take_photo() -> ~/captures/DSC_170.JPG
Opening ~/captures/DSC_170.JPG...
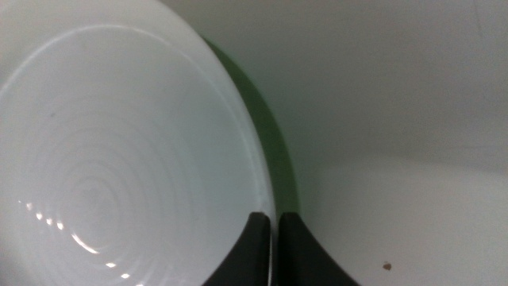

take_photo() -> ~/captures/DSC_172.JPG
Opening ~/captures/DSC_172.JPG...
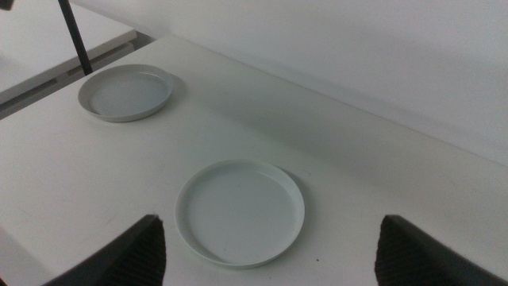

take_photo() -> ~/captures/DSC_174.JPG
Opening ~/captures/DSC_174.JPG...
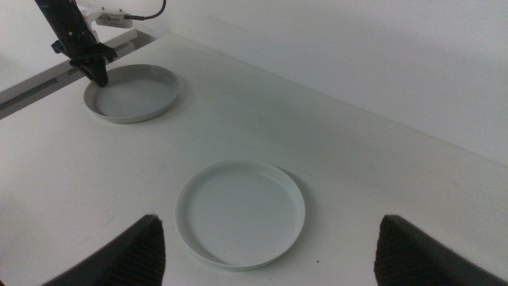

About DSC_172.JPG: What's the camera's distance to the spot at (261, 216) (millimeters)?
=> Approx. 518 millimetres
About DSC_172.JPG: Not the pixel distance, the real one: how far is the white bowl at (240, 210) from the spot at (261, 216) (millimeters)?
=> Approx. 32 millimetres
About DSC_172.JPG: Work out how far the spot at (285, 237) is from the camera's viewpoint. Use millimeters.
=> Approx. 493 millimetres
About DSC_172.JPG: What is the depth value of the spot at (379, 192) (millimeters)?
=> Approx. 562 millimetres
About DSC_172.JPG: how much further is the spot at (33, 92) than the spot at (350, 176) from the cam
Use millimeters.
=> Approx. 230 millimetres
